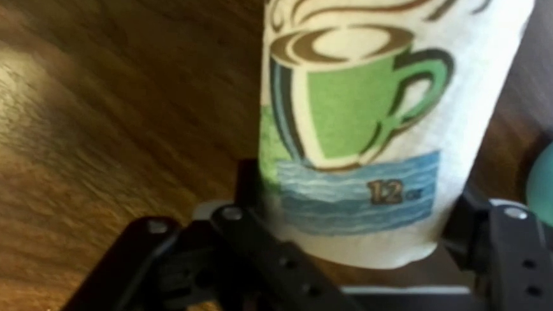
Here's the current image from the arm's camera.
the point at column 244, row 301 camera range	10.5 centimeters
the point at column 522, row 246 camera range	10.6 centimeters
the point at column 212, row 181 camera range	18.2 centimeters
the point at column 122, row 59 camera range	16.3 centimeters
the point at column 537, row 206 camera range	20.9 centimeters
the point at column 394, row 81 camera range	10.5 centimeters
